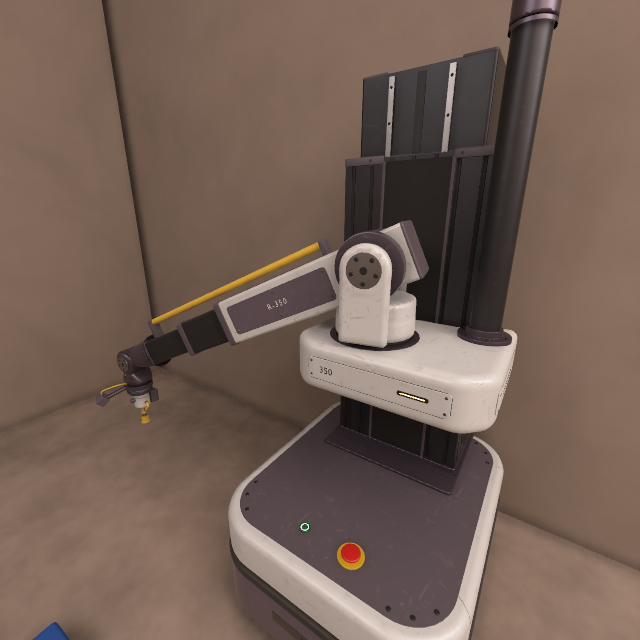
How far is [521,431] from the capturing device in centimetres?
87.7

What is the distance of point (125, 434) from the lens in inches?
51.10

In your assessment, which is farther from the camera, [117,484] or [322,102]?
[117,484]

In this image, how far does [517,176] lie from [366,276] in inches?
10.58

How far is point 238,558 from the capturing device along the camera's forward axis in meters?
0.66

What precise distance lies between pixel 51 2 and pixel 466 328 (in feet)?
5.89

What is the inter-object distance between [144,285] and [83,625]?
52.08 inches

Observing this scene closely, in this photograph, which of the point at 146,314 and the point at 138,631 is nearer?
the point at 138,631

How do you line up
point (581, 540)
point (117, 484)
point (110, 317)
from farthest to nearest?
1. point (110, 317)
2. point (117, 484)
3. point (581, 540)

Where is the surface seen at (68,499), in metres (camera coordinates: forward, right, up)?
(1.005, -0.746, -0.533)

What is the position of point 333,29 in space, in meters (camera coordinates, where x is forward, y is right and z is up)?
(0.887, 0.035, 0.761)

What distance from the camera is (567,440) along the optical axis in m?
0.82

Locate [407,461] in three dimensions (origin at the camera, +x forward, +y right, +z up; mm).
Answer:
(793, 205, -331)

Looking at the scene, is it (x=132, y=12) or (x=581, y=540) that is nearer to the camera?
(x=581, y=540)

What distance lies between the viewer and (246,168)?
1.17 meters

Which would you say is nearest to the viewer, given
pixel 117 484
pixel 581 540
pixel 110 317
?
pixel 581 540

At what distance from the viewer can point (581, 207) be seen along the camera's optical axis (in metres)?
0.70

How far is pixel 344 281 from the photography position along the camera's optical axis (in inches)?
20.51

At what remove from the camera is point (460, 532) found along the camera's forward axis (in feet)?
2.05

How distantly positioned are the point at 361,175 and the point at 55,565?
45.46 inches

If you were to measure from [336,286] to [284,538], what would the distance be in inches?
18.24

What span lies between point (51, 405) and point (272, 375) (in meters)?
0.96

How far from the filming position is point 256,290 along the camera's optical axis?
0.64 meters
